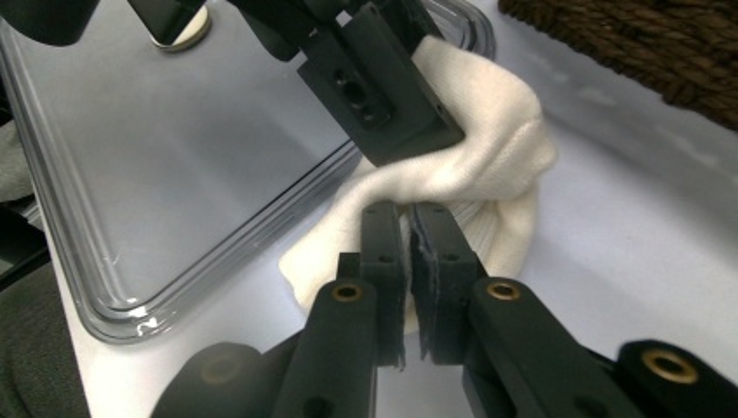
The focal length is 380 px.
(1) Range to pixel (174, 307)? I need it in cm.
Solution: Approximately 13.7 cm.
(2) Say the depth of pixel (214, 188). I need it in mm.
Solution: Approximately 159 mm.
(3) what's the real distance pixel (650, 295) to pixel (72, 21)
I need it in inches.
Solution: Approximately 8.0 in.
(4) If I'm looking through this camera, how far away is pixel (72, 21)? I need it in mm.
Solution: Approximately 128 mm.
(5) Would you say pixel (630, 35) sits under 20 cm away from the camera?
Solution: Yes.
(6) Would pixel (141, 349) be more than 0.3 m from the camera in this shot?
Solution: No.
